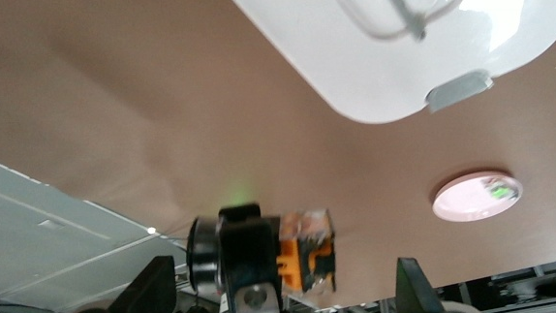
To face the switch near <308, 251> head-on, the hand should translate 0.010 m to the right and 0.019 m up.
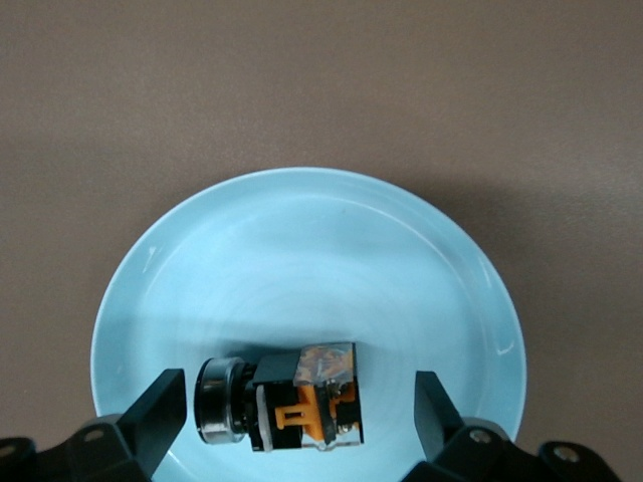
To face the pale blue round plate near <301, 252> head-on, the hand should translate 0.000 m to the right and 0.058 m up.
